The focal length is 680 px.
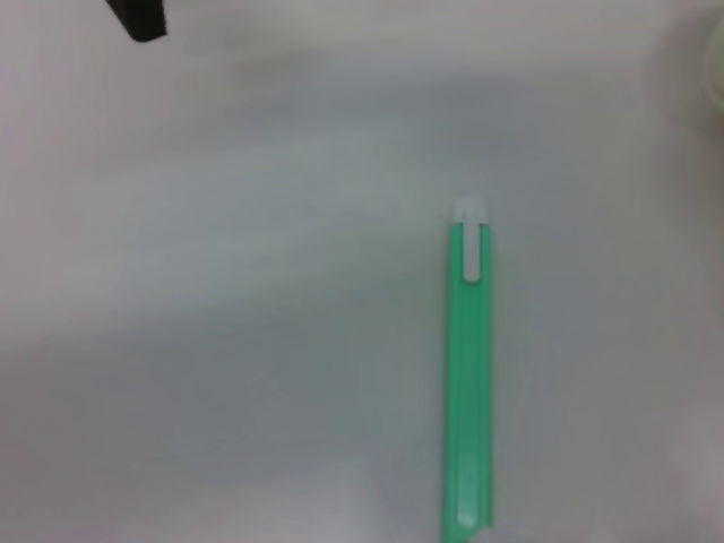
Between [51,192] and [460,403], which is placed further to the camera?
[51,192]

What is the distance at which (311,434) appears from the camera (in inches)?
9.28

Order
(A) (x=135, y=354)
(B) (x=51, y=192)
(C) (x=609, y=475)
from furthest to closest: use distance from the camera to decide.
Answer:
(B) (x=51, y=192), (A) (x=135, y=354), (C) (x=609, y=475)

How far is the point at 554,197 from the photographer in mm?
273

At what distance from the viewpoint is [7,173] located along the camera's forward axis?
0.963 ft

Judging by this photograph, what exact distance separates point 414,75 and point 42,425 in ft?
0.673

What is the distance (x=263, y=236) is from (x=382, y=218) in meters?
0.048

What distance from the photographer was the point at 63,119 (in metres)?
0.305

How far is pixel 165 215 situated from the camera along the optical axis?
0.280m

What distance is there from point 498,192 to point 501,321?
0.056 meters

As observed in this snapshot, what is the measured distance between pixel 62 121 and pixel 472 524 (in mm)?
239

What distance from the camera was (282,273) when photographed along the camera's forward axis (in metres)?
0.265

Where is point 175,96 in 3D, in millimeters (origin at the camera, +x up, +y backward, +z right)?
(79, -307, -86)

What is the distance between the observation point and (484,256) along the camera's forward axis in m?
0.252

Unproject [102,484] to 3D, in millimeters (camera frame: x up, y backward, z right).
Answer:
(-71, -233, -90)

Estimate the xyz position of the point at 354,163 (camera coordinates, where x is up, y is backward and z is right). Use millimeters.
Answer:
(46, -286, -6)

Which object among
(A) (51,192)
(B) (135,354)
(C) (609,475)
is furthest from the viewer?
(A) (51,192)

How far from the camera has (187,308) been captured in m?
0.260

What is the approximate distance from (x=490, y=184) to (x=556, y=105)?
0.049 meters

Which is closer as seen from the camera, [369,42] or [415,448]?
[415,448]

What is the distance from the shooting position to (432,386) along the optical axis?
24.1cm

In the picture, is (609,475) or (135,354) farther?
(135,354)

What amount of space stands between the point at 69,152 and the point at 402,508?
0.667 ft
